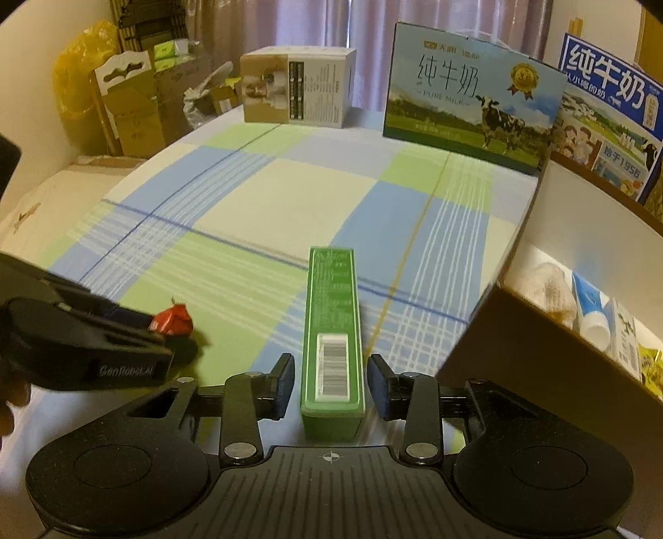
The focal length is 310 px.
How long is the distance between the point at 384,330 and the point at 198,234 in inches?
8.02

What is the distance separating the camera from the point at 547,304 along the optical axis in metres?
0.179

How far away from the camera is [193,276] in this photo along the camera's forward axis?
0.835ft

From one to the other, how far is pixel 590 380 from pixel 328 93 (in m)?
0.501

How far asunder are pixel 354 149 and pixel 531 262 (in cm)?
29.0

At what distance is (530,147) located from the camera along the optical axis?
0.389 m

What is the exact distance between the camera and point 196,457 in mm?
52

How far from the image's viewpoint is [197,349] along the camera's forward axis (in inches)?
8.16

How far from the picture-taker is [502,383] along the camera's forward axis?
0.409 feet

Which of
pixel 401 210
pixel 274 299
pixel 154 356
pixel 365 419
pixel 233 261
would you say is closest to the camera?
pixel 154 356

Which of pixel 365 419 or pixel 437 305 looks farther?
pixel 437 305

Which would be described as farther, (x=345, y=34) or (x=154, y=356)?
(x=345, y=34)

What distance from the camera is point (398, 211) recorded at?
1.071 feet

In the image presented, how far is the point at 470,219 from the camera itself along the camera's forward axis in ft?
1.067

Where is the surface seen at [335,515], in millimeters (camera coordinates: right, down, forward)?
(1, 38, 41)

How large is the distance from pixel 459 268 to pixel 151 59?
154.6 cm

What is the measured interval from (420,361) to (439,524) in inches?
7.08

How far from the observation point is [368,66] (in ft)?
3.764

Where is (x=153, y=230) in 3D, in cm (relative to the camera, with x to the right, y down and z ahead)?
(-19.3, -6.1, 29.4)

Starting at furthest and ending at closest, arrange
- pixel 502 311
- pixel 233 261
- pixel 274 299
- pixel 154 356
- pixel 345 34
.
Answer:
pixel 345 34 > pixel 233 261 > pixel 274 299 > pixel 154 356 > pixel 502 311

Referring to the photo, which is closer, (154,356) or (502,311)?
(502,311)

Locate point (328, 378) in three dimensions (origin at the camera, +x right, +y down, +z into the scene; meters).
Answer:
(-0.001, 0.038, 0.125)

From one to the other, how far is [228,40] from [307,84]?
134.8cm
